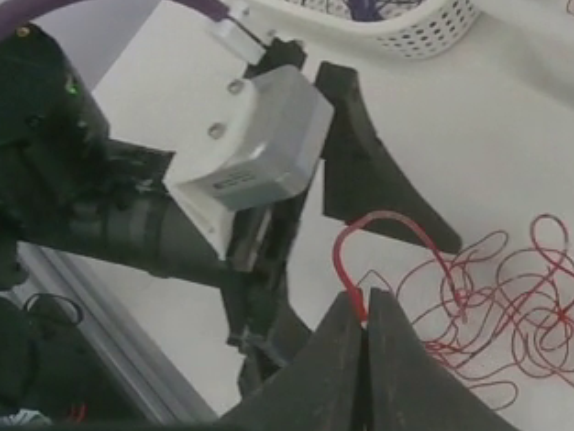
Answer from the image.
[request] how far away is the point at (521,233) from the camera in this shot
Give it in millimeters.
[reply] 513
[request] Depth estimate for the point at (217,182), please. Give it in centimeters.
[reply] 24.8
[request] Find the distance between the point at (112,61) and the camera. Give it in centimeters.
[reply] 86.7
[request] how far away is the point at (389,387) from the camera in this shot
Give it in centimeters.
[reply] 9.0
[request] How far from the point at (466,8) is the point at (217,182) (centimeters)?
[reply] 38.8
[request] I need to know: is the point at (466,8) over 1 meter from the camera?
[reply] no
